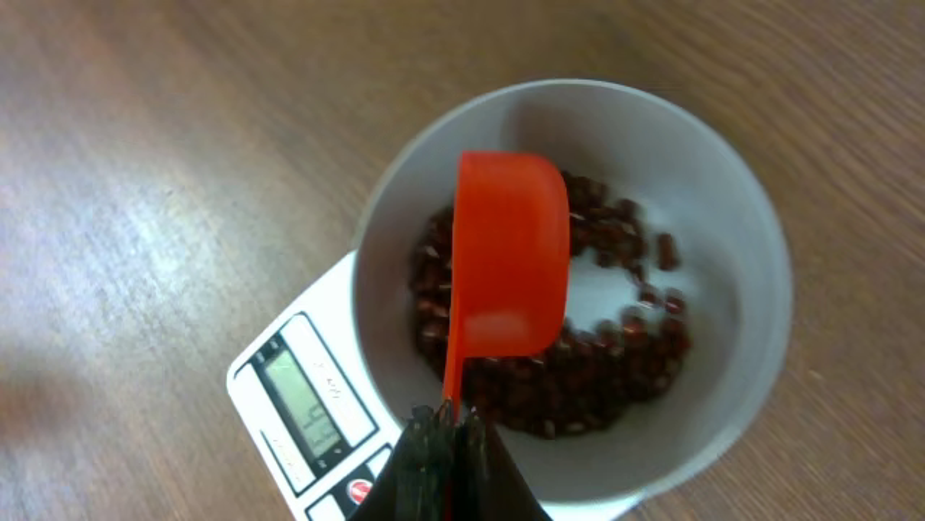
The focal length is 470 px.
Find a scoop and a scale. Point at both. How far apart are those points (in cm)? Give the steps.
Scoop: at (512, 201), depth: about 12.2 cm
Scale: at (323, 426), depth: about 21.1 cm
Offset across the image: about 11.7 cm
Depth offset = 21.1 - 12.2 = 8.9 cm
Straight-line distance = sqrt(offset across the image^2 + depth offset^2) = sqrt(11.7^2 + 8.9^2) = 14.7 cm
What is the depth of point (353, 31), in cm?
27.2
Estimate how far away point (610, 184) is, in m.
0.170
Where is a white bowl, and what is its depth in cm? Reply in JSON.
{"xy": [612, 132], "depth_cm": 15.0}
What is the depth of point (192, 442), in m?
0.250
